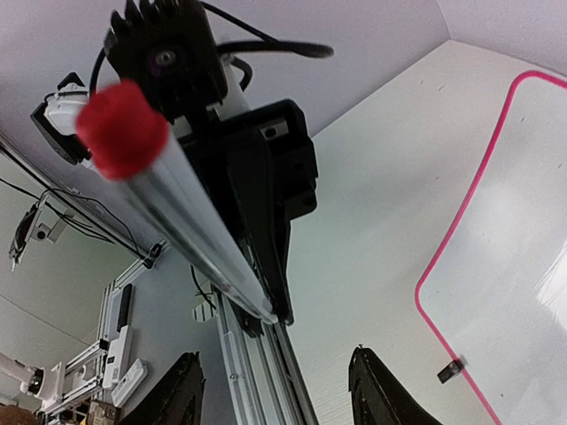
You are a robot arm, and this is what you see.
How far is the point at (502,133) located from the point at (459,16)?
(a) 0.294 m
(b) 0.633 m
(b) 0.633 m
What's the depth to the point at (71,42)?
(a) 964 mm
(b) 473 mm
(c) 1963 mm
(b) 473 mm
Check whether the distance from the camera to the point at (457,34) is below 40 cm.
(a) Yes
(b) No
(b) No
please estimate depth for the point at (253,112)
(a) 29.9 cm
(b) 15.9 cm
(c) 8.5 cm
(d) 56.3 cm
(b) 15.9 cm
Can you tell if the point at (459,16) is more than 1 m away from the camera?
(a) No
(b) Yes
(a) No
